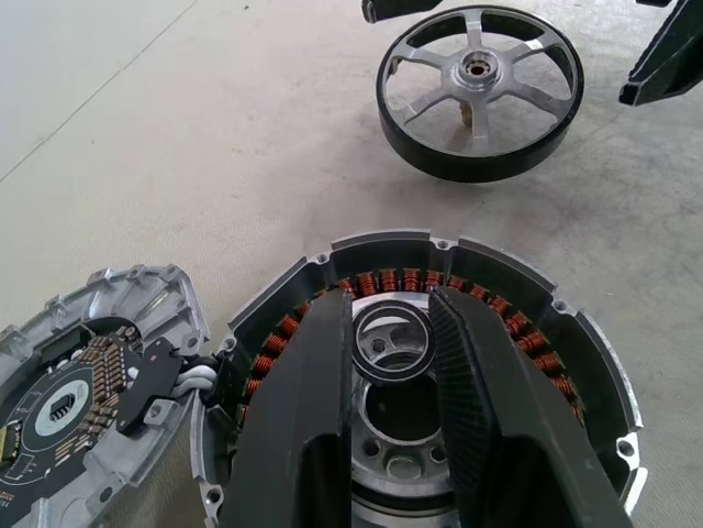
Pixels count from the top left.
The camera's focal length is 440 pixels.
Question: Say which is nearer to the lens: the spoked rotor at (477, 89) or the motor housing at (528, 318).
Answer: In the comparison between the spoked rotor at (477, 89) and the motor housing at (528, 318), the closer to the camera is the motor housing.

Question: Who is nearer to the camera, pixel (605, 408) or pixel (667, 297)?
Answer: In this photo, of pixel (605, 408) and pixel (667, 297), the one closer to the camera is pixel (605, 408).

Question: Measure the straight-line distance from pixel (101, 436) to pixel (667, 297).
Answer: From pixel (101, 436) to pixel (667, 297) it is 168 mm.

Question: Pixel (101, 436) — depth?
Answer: From where the picture was taken, pixel (101, 436) is about 104 mm away.

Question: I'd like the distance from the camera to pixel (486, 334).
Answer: The distance from the camera to pixel (486, 334) comes out to 75 mm.

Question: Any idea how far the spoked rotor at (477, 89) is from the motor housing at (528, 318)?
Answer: As the crow flies, the spoked rotor at (477, 89) to the motor housing at (528, 318) is 101 mm.

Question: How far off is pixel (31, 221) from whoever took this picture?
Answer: In camera coordinates, pixel (31, 221) has a depth of 190 mm.

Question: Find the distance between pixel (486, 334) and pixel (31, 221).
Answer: The real-world distance between pixel (486, 334) and pixel (31, 221) is approximately 205 mm.

